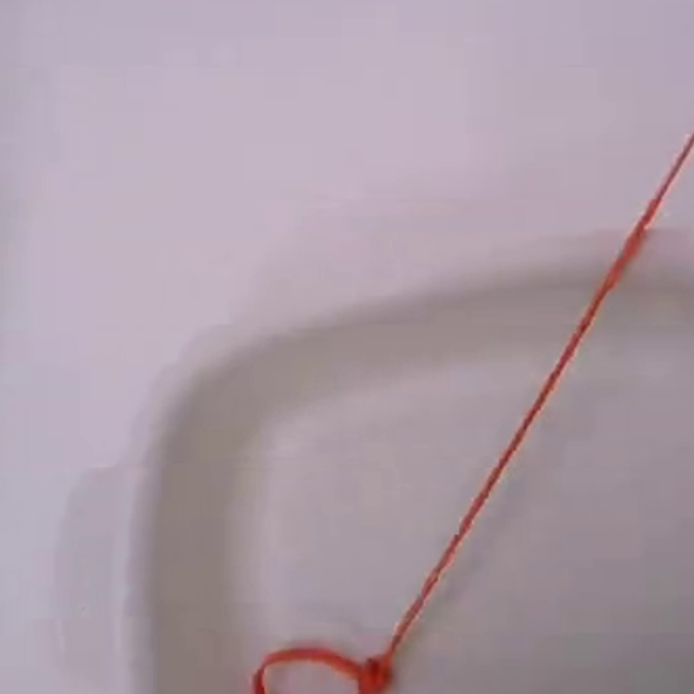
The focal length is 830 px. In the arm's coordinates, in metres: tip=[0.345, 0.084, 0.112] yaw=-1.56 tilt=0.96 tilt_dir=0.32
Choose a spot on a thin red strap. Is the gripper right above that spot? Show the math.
Thin red strap: pixel (370, 674)
Where the gripper would land: (590, 623)
Gap right in the picture ≈ -0.063 m
Gap up in the picture ≈ -0.012 m
Picture right, in the arm's axes = (cos(yaw), sin(yaw)) = (cos(-1.56), sin(-1.56)) = (0.011, -1.000)
Picture up, in the arm's axes = (-sin(yaw), cos(yaw)) = (1.000, 0.011)
Move = gap right · picture right + gap up · picture up = -0.063 · (0.011, -1.000) + (-0.012) · (1.000, 0.011) = (-0.013, 0.063) m
New position = tip + move = (0.345, 0.084) + (-0.013, 0.063) = (0.332, 0.147) m
Distance to move = √((-0.013)² + 0.063²) = 0.064 m
Lined up (within 0.02 m)? 0.064 ≥ 0.02, so no
